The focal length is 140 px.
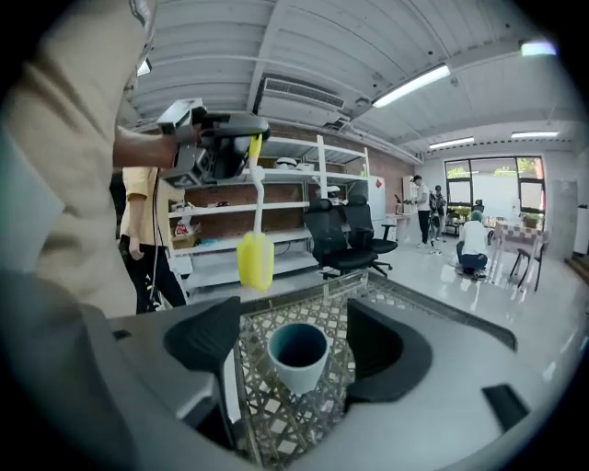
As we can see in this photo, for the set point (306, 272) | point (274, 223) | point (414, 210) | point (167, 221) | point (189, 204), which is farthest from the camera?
point (414, 210)

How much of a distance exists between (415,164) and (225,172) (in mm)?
6170

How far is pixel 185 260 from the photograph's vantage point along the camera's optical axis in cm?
172.6

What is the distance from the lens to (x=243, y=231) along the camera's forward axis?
2.143 meters

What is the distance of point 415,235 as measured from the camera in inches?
126.22

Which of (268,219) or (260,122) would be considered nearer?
(260,122)

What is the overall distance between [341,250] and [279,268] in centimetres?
84.8

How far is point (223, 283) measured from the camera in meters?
1.856

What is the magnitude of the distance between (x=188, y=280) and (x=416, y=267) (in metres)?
3.344

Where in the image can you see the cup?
(297,360)

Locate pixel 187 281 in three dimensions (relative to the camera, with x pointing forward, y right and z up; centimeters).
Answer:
(148.0, -137.9, -63.0)

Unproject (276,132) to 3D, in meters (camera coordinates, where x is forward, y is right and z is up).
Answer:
(2.094, -0.304, 1.747)

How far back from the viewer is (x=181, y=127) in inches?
5.37

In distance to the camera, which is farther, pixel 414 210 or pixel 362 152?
pixel 414 210

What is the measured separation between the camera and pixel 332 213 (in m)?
1.810

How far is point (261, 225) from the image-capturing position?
2.234m

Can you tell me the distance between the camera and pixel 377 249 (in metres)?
1.478

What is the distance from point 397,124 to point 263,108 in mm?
2969
